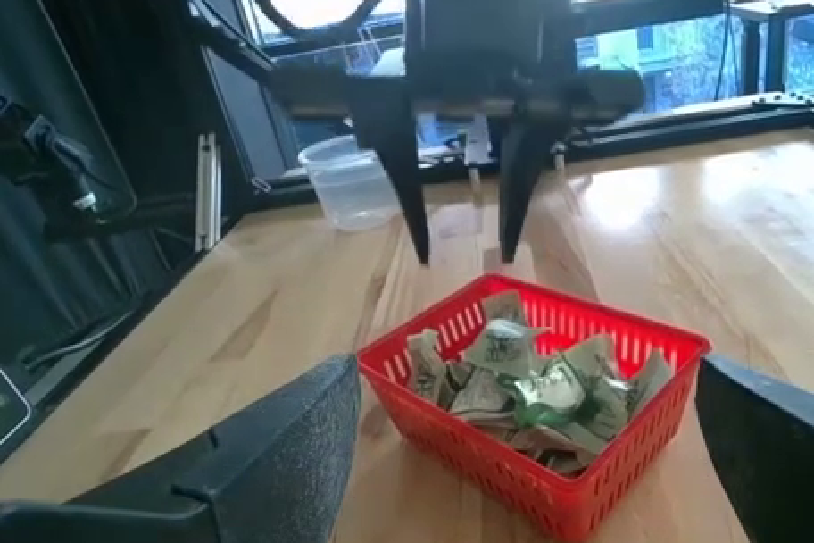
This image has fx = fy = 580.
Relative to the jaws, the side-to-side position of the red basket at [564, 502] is one inch to the right.
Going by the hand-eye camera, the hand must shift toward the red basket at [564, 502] down.
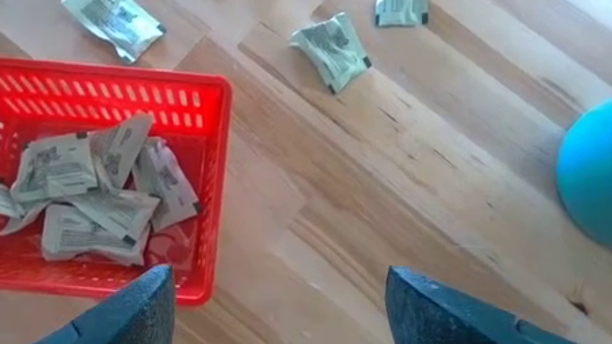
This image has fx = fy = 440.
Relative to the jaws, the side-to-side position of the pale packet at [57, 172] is five inches to the left.
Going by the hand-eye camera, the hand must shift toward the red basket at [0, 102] up.
